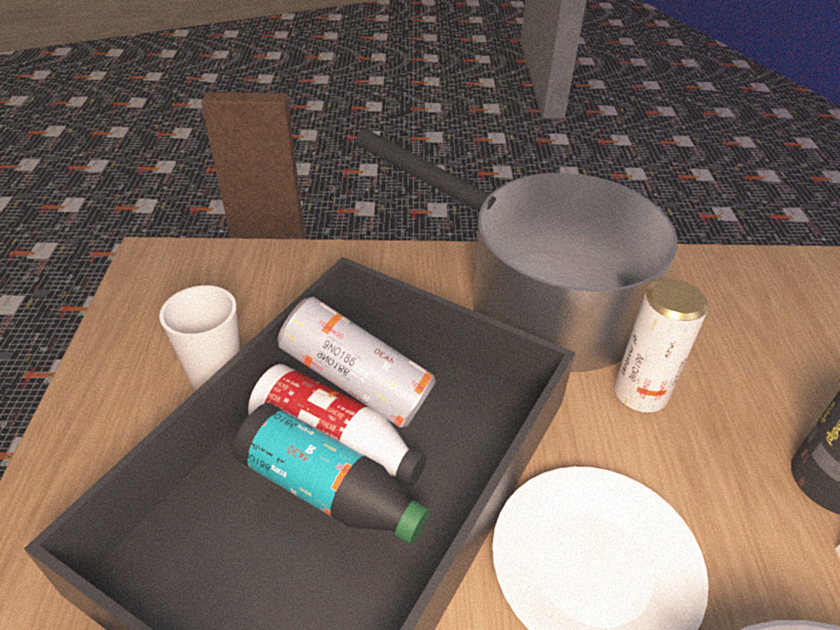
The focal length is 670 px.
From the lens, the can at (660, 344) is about 59 centimetres away.
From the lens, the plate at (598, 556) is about 55 centimetres away.
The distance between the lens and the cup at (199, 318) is 64 centimetres.
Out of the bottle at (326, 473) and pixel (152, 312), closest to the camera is the bottle at (326, 473).
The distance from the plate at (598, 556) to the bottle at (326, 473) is 23 centimetres.
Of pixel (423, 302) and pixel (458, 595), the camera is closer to pixel (458, 595).
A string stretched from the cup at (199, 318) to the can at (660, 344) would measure 42 centimetres.
